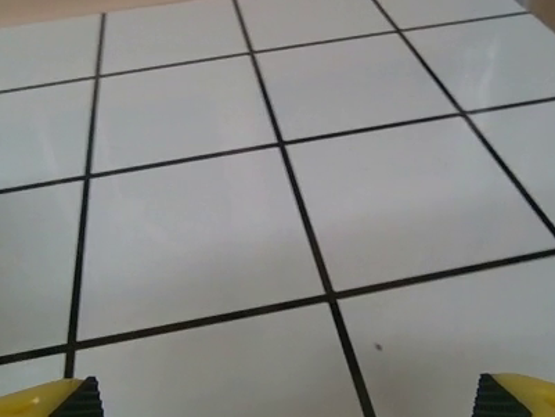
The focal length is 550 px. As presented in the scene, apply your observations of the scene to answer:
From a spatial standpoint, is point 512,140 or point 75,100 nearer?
point 512,140

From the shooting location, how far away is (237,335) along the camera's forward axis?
20.4 cm

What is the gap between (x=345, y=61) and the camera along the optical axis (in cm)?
34.3

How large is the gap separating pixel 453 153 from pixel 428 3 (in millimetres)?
175

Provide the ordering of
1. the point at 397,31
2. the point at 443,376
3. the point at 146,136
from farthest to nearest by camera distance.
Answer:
the point at 397,31 → the point at 146,136 → the point at 443,376

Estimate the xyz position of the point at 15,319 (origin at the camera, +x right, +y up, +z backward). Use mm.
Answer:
(-103, -44, -215)

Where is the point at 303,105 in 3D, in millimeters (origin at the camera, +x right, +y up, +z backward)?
(15, 58, -311)

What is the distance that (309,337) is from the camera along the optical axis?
0.661ft

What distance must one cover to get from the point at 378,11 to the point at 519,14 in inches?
3.82

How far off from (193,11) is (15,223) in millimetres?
227

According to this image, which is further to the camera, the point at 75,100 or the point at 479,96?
the point at 75,100

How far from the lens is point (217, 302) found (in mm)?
215

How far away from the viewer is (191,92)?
12.91 inches

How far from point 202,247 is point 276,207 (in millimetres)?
39

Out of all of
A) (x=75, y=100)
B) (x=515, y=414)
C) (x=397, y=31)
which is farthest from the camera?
(x=397, y=31)

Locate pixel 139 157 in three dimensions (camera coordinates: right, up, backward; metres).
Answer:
(-0.072, 0.027, -0.286)

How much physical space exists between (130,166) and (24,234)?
0.061 metres

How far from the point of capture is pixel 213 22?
394mm

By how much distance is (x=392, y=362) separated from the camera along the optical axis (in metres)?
0.192

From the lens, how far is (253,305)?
213mm

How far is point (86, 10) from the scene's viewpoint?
435 millimetres

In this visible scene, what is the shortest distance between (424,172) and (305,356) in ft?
0.377

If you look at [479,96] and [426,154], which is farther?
[479,96]
